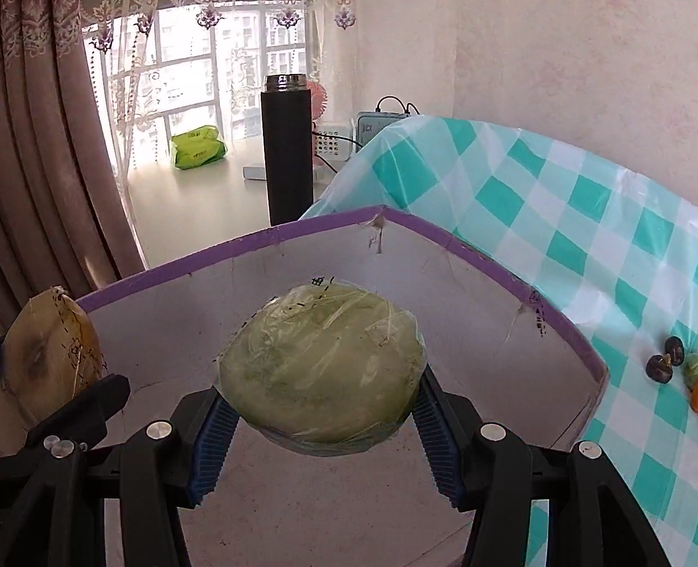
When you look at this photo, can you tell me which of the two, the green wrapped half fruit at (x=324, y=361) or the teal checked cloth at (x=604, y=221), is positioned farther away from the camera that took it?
teal checked cloth
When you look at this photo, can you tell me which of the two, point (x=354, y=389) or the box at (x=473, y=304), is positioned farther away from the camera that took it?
box at (x=473, y=304)
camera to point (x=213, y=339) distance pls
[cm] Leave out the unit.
30.7
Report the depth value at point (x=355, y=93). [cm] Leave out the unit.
96.3
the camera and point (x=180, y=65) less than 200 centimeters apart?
Yes
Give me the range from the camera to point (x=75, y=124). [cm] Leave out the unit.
42.2
